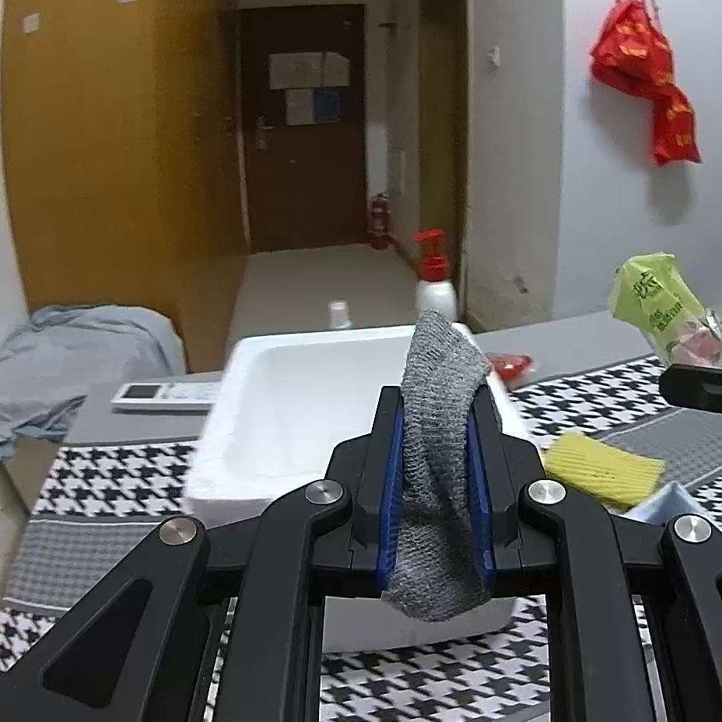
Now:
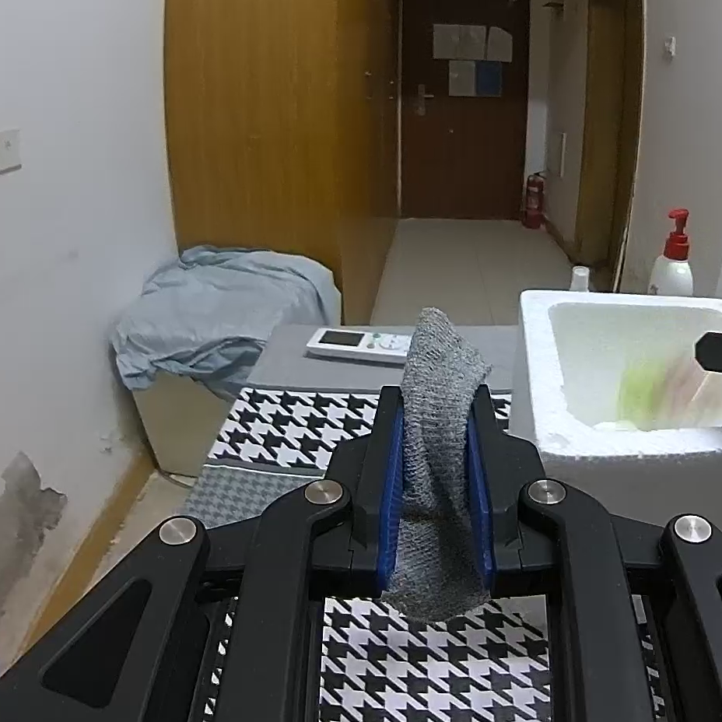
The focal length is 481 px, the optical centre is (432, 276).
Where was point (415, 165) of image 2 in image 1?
[259, 199]
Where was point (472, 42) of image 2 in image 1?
[309, 69]
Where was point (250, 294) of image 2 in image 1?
[94, 351]
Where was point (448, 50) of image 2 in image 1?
[285, 79]
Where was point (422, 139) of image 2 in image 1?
[265, 172]
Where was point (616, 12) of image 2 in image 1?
[447, 27]
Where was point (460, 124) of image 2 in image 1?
[301, 153]
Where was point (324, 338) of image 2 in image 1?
[128, 393]
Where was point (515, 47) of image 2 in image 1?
[351, 71]
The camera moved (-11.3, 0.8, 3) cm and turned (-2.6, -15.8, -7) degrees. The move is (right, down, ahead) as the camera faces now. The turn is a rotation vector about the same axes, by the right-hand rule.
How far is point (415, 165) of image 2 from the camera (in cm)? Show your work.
Same point in image 1: (259, 199)
Lens distortion: too large to triangulate
Estimated depth ~ 392.5 cm
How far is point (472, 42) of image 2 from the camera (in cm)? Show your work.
Same point in image 1: (309, 69)
Lens distortion: too large to triangulate
Estimated depth ~ 355.3 cm
